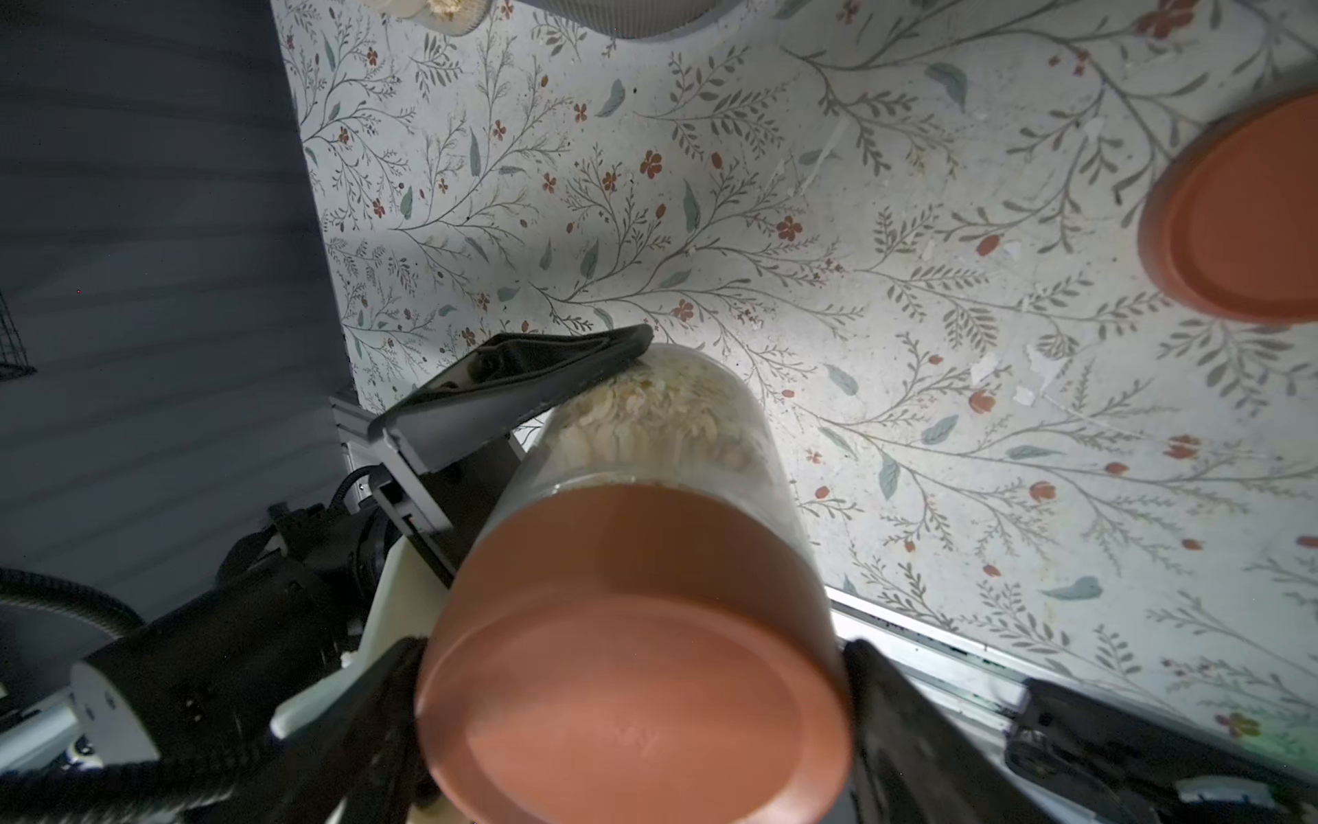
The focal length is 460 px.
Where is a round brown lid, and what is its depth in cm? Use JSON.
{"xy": [615, 702], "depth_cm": 7.9}
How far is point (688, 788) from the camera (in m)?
0.09
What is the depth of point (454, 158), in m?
0.41
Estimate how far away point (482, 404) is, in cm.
13.9
